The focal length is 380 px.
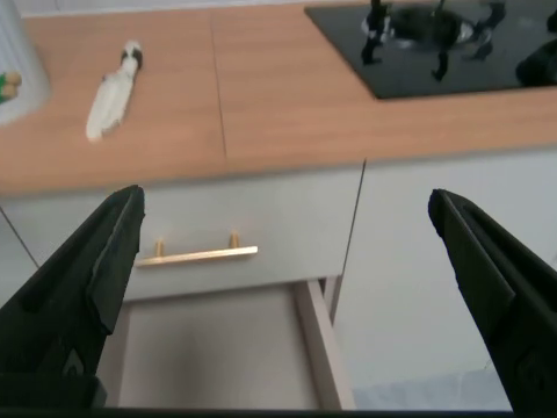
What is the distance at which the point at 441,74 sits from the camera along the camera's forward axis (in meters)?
0.445

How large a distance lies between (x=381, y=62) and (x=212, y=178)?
268 millimetres

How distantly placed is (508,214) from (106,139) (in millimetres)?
434

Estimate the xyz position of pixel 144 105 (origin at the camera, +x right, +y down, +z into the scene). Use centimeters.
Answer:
(-14.2, -10.9, 39.2)

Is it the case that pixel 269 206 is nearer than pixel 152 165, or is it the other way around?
pixel 152 165

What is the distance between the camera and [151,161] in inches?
12.49

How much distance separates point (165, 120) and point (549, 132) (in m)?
0.360

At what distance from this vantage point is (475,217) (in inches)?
4.28

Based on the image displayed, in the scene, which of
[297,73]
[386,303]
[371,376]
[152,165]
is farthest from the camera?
[371,376]

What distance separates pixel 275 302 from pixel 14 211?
37.7 centimetres

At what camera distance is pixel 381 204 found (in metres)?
0.401

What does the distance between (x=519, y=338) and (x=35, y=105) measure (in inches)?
17.75

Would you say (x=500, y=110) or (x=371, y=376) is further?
(x=371, y=376)

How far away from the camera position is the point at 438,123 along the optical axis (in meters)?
0.367

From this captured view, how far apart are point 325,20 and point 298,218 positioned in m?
0.363

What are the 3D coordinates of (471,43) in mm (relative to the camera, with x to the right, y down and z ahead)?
(253, -219, 519)

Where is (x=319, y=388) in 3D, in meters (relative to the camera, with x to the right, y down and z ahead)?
(0.050, 0.229, 0.491)

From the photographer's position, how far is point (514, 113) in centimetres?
38.2

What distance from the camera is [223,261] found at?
0.424 metres

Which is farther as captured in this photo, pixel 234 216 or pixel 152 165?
pixel 234 216

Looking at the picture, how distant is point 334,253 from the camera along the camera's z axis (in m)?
0.442

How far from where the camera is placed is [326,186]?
371 millimetres

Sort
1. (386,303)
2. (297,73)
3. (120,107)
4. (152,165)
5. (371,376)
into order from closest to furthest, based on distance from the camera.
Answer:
1. (152,165)
2. (120,107)
3. (297,73)
4. (386,303)
5. (371,376)
